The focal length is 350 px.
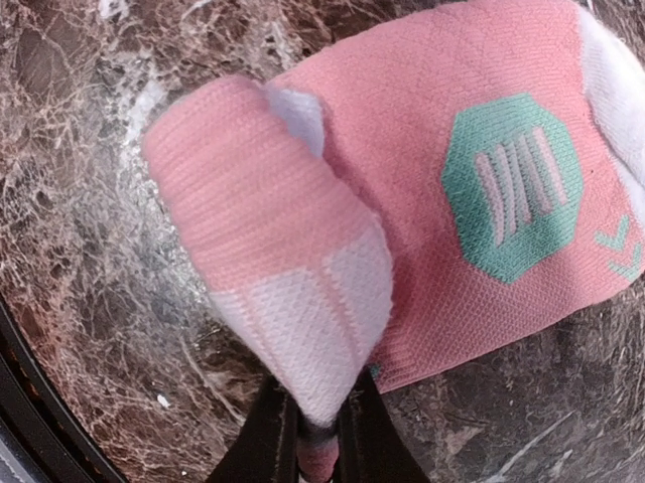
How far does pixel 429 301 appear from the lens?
81 mm

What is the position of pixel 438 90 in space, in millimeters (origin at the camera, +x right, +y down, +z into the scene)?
(30, -36, 73)

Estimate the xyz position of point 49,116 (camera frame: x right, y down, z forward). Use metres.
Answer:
(-0.083, -0.040, 0.083)

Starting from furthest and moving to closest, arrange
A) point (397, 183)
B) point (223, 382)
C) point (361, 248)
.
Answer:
point (223, 382) > point (397, 183) > point (361, 248)

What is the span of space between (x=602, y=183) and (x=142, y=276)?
5.35 inches

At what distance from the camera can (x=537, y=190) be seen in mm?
75

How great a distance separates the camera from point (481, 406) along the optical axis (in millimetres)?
107

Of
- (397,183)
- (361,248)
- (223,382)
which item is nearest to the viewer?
(361,248)

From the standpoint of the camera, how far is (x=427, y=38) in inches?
2.87

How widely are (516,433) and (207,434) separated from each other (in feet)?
0.398

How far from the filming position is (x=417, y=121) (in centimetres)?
7.4

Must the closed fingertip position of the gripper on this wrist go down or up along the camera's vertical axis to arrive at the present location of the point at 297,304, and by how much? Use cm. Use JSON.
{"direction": "up", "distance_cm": 2.0}

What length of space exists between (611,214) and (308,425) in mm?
98

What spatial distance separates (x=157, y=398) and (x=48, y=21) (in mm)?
134

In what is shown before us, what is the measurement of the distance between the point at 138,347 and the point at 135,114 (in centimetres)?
7.0

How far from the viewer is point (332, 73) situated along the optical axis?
0.075 meters

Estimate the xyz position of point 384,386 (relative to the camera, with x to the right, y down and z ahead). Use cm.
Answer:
(2.0, 4.1, 9.0)

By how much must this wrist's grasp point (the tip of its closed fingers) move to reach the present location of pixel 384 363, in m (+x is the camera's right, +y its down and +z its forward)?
(0.018, 0.002, 0.006)

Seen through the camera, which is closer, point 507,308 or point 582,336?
point 507,308

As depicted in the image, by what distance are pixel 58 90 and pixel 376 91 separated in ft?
0.316

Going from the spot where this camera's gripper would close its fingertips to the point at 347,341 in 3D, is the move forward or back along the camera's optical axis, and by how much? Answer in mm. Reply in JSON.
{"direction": "back", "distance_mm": 22}

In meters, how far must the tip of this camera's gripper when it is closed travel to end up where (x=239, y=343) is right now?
0.028

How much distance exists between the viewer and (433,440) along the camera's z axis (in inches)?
4.22

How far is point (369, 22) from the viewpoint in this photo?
0.283 ft

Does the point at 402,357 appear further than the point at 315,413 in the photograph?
Yes

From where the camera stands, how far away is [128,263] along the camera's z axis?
0.299ft

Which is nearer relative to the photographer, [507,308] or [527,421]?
[507,308]
